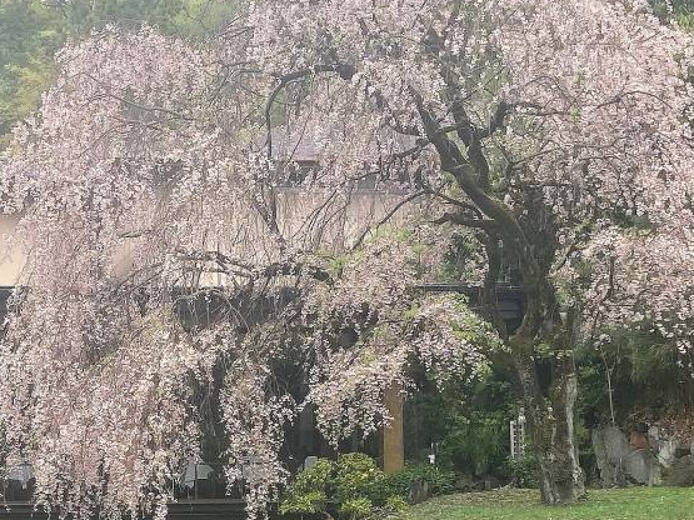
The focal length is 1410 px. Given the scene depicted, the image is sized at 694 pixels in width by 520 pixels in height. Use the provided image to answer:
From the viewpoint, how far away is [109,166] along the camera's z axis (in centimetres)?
2204

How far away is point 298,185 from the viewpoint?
981 inches

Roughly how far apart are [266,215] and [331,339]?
2643 millimetres

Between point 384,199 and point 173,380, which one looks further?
point 384,199

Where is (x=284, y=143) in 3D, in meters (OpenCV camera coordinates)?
(-1.05, -1.97, 23.89)

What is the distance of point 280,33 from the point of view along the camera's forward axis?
22381 millimetres

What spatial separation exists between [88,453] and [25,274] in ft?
13.6

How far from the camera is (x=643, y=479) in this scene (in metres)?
32.2

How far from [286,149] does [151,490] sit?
7204 mm

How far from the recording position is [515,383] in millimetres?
23581

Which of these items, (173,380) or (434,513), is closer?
(173,380)

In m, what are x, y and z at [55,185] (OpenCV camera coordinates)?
(-4.64, -1.18, 22.48)

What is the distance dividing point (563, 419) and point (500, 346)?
5.61 feet

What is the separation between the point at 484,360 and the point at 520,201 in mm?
2828

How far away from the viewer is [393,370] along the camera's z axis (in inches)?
840

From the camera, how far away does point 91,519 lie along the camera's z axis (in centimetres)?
2883

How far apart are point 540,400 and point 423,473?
285 inches

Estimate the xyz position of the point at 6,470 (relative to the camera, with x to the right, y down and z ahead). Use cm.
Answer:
(-637, 394, 2623)

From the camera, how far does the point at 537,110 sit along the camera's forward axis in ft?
75.0

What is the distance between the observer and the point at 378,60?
2178 centimetres
